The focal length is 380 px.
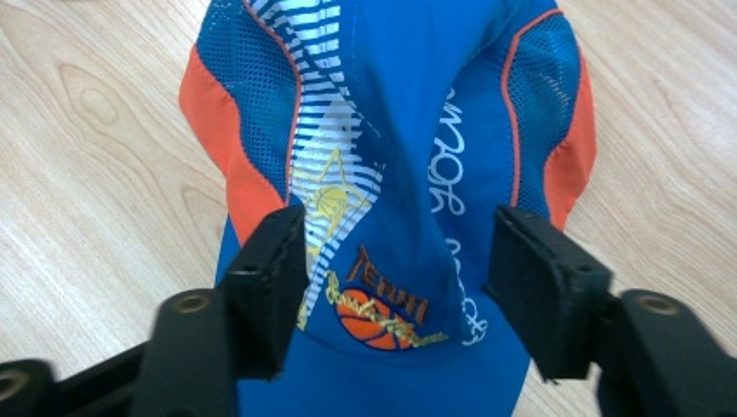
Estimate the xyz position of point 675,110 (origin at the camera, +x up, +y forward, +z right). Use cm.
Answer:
(5.3, 20.5, 16.8)

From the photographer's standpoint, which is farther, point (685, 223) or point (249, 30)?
point (685, 223)

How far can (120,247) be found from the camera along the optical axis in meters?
0.189

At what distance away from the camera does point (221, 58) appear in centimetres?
15.4

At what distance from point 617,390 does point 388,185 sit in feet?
0.261

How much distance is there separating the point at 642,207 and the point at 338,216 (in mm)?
171

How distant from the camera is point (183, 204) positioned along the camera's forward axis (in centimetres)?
19.3

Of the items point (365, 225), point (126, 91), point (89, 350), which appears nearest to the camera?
point (365, 225)

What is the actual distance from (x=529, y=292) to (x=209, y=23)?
0.150m

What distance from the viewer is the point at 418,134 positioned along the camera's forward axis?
0.374ft

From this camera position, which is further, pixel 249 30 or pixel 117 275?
pixel 117 275

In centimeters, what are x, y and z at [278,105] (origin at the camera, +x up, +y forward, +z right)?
(3.9, 14.3, -3.4)

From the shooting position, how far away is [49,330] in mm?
182

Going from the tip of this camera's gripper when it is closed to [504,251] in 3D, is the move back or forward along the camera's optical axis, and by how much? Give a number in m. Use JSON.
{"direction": "back", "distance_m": 0.021}

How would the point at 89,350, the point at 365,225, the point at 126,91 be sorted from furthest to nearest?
the point at 126,91
the point at 89,350
the point at 365,225

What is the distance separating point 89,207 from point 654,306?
23.1 cm

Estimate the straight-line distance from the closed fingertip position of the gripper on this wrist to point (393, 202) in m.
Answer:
0.014

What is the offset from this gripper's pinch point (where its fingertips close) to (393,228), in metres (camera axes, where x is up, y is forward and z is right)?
(0.000, 0.012, 0.000)

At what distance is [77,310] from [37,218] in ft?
0.171

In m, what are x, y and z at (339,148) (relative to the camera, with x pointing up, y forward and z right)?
(0.020, 0.130, -0.010)

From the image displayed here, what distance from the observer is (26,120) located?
0.198m

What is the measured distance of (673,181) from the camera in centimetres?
19.9

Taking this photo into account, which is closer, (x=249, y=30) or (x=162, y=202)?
(x=249, y=30)

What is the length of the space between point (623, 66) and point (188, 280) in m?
0.258

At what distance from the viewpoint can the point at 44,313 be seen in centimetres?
18.3

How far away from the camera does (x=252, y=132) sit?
156mm

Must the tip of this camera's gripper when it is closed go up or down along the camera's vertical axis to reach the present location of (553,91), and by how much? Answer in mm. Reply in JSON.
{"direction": "up", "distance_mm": 52}
